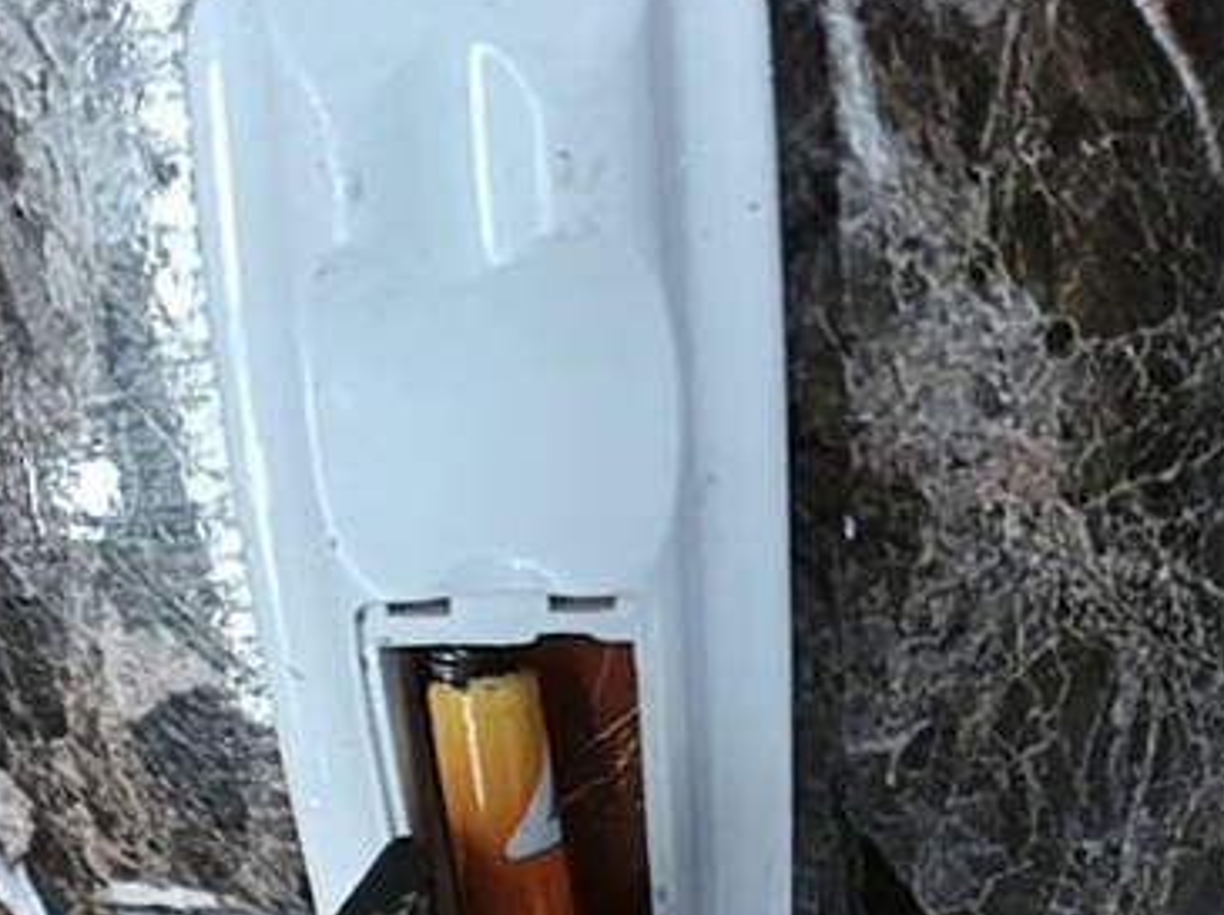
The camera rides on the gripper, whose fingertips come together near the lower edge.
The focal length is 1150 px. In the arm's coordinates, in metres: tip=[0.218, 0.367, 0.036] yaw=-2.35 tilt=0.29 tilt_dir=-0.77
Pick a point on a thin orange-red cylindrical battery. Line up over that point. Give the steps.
Thin orange-red cylindrical battery: at (487, 728)
Spot straight below the gripper: (626, 883)
Gap right in the image ≈ -0.011 m
Gap up in the image ≈ 0.018 m
Image right, in the arm's axes = (cos(yaw), sin(yaw)) = (cos(-2.35), sin(-2.35)) = (-0.703, -0.711)
Image up, in the arm's axes = (-sin(yaw), cos(yaw)) = (0.711, -0.703)
Move = gap right × image right + gap up × image up = -0.011 × (-0.703, -0.711) + 0.018 × (0.711, -0.703) = (0.021, -0.005) m
Goal = tip + move = (0.218, 0.367) + (0.021, -0.005) = (0.239, 0.362) m
Length of the move = √(0.021² + (-0.005)²) = 0.022 m
Lined up to begin with (within 0.02 m)? 0.022 ≥ 0.02, so no
